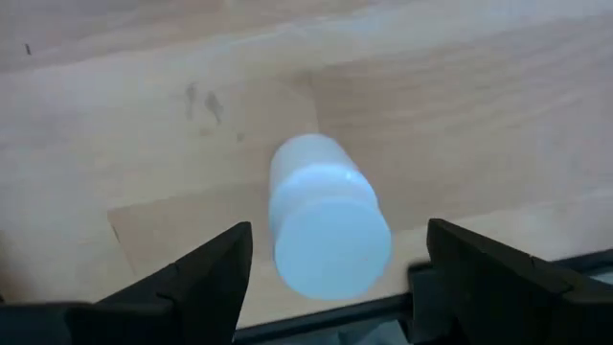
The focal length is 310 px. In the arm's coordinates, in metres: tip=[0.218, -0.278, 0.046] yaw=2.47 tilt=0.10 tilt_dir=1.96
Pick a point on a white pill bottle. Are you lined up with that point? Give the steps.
White pill bottle: at (326, 220)
Going straight down, the gripper lands at: (337, 229)
Offset right in the picture ≈ -0.007 m
Offset up in the picture ≈ 0.014 m
Picture right, in the arm's axes = (cos(yaw), sin(yaw)) = (cos(2.47), sin(2.47)) = (-0.783, 0.622)
Picture up, in the arm's axes = (-sin(yaw), cos(yaw)) = (-0.622, -0.783)
Move = offset right * picture right + offset up * picture up = -0.007 * (-0.783, 0.622) + 0.014 * (-0.622, -0.783) = (-0.003, -0.015) m
New position = tip + move = (0.218, -0.278) + (-0.003, -0.015) = (0.215, -0.293) m
Length of the move = sqrt((-0.003)^2 + (-0.015)^2) = 0.015 m
Lined up (within 0.02 m)? 0.015 < 0.02, so yes
